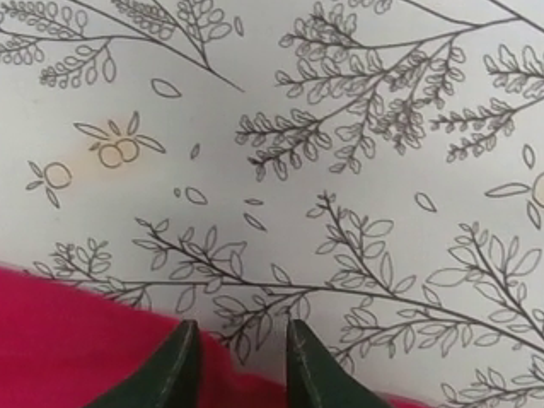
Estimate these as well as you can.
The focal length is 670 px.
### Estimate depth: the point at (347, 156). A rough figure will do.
Approximately 0.15 m.

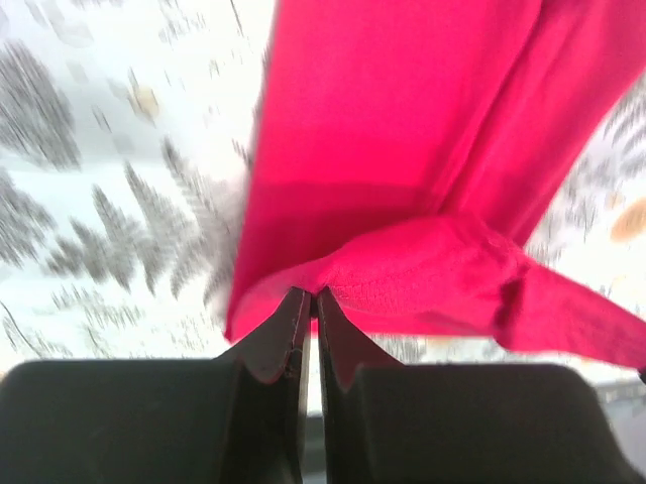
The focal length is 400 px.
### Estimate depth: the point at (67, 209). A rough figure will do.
Approximately 0.17 m.

